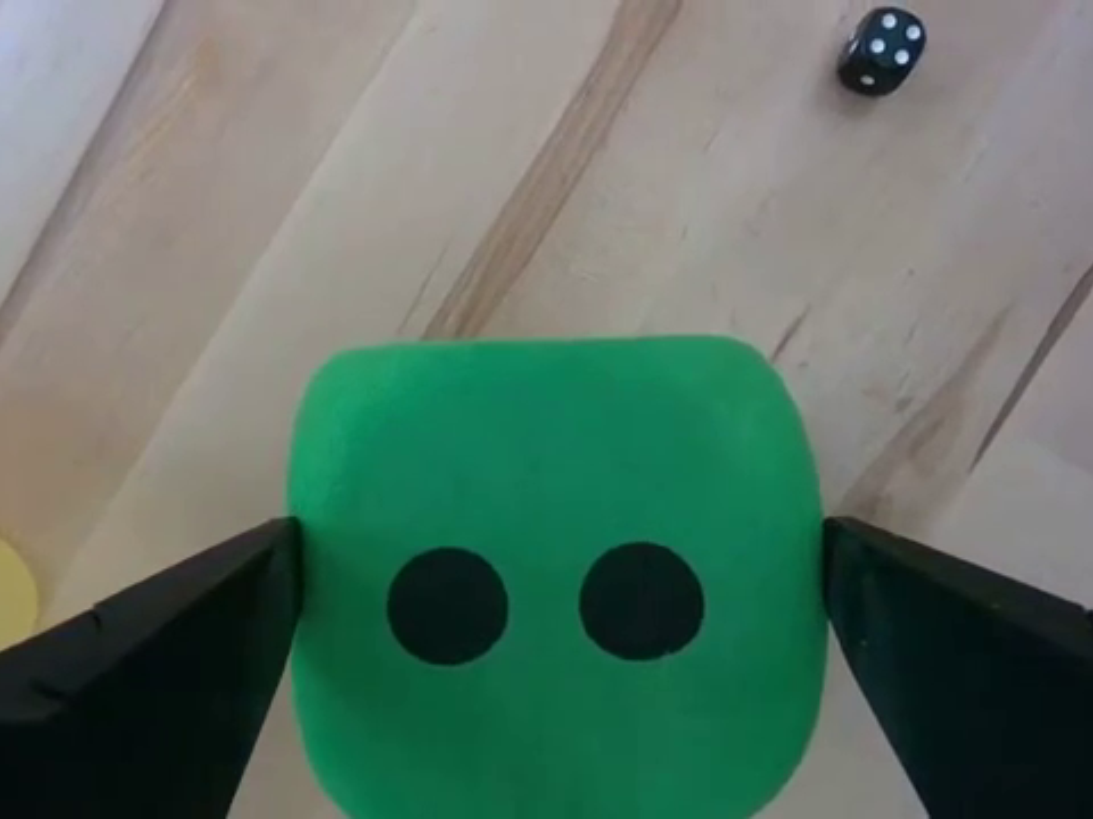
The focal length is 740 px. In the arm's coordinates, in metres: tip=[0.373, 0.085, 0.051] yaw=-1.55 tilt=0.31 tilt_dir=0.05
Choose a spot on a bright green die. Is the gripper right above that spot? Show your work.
Bright green die: at (561, 644)
Spot straight below the gripper: (566, 544)
Offset right in the picture: about 0.000 m
Offset up in the picture: about -0.013 m
Picture right, in the arm's axes = (cos(yaw), sin(yaw)) = (cos(-1.55), sin(-1.55)) = (0.021, -1.000)
Picture up, in the arm's axes = (-sin(yaw), cos(yaw)) = (1.000, 0.021)
Move = offset right * picture right + offset up * picture up = 0.000 * (0.021, -1.000) + (-0.013) * (1.000, 0.021) = (-0.013, 0.000) m
Target = tip + move = (0.373, 0.085) + (-0.013, 0.000) = (0.360, 0.085) m
Distance to move = sqrt((-0.013)^2 + 0.000^2) = 0.013 m
Lined up (within 0.02 m)? 0.013 < 0.02, so yes
